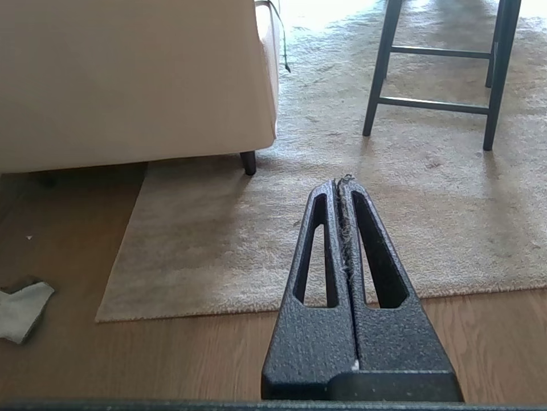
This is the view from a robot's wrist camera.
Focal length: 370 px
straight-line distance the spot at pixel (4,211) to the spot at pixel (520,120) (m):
1.624
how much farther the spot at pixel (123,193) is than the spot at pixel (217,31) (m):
0.402
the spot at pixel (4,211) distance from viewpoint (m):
1.164
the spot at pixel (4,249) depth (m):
1.078
